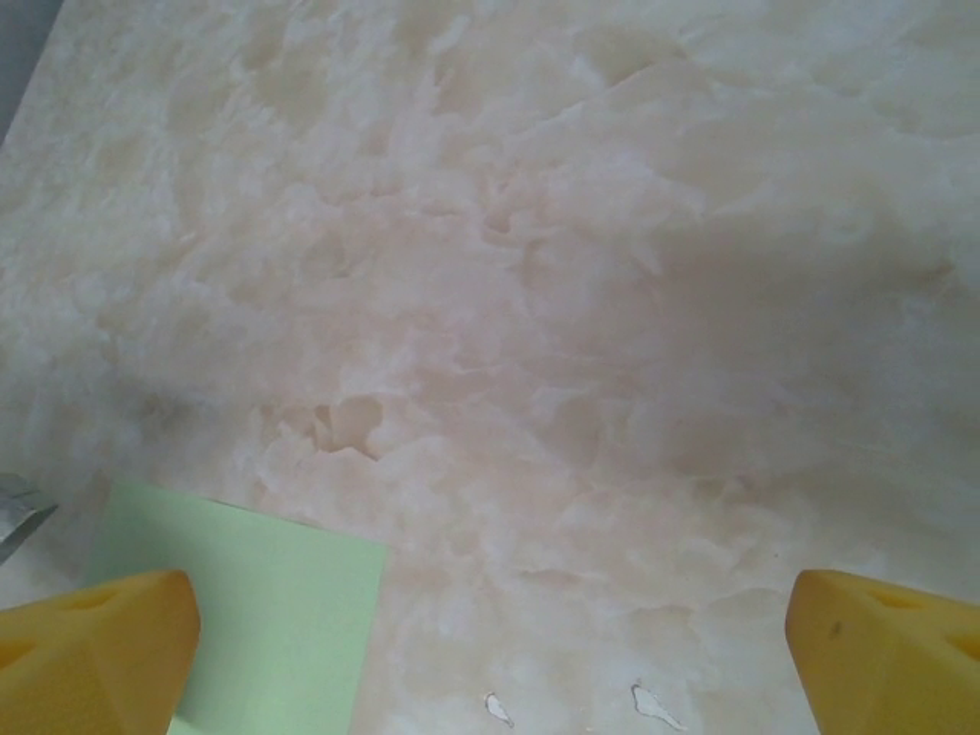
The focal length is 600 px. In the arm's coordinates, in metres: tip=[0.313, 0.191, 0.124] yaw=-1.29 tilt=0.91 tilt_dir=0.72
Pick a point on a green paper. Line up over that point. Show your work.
Green paper: at (287, 590)
Going straight down, the gripper lands at: (666, 595)
Offset right in the image: about -0.161 m
Offset up in the image: about 0.003 m
Image right, in the arm's axes = (cos(yaw), sin(yaw)) = (cos(-1.29), sin(-1.29)) = (0.277, -0.961)
Image up, in the arm's axes = (-sin(yaw), cos(yaw)) = (0.961, 0.277)
Move = offset right * image right + offset up * image up = -0.161 * (0.277, -0.961) + 0.003 * (0.961, 0.277) = (-0.042, 0.156) m
Target = tip + move = (0.313, 0.191) + (-0.042, 0.156) = (0.271, 0.347) m
Distance to move = sqrt((-0.042)^2 + 0.156^2) = 0.162 m
Lined up before moving (within 0.02 m)? 0.162 >= 0.02, so no
